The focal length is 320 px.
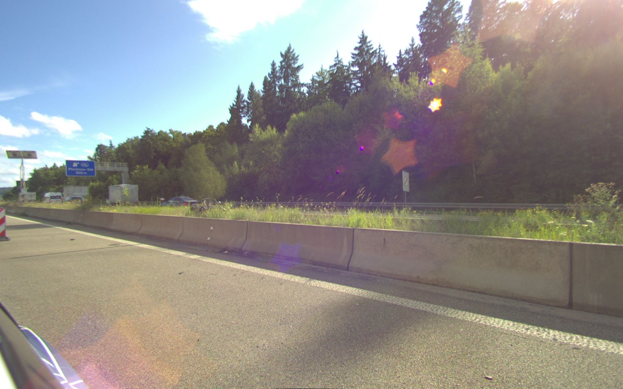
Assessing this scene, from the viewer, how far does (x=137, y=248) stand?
9.87 metres

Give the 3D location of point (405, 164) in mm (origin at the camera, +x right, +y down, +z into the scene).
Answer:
(9189, -2627, 30030)

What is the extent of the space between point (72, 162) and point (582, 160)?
74.5 metres

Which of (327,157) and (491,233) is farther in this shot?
(327,157)

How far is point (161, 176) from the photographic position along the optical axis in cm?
6762

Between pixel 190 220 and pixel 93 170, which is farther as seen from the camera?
pixel 93 170

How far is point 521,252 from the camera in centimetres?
470

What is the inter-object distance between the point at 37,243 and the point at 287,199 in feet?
93.1

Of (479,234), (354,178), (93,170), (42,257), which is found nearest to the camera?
(479,234)

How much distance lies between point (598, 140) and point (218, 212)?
2187 centimetres

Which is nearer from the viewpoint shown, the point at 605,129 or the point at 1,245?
the point at 1,245

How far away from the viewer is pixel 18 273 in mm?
6607

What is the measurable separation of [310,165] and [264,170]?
8.82 meters

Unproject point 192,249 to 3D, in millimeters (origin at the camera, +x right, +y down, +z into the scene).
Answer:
(-3410, 1613, 9656)

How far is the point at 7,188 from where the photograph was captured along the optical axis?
1231cm

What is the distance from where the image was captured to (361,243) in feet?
21.3

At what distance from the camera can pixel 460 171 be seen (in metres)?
28.0

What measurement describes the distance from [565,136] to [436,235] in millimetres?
22003

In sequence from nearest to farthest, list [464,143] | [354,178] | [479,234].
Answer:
1. [479,234]
2. [464,143]
3. [354,178]

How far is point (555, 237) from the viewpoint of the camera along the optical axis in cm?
469

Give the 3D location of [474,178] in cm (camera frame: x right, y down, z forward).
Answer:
(1261, -110, 2439)

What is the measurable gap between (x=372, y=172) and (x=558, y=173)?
14081 mm

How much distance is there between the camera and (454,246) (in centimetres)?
532
